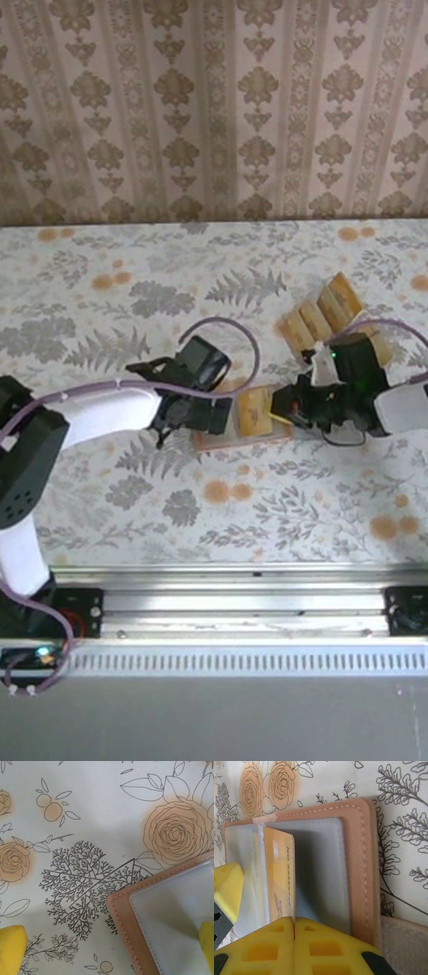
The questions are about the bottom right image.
The gap from the gripper tips to the credit card at pixel (x=279, y=874) is around 1 in.
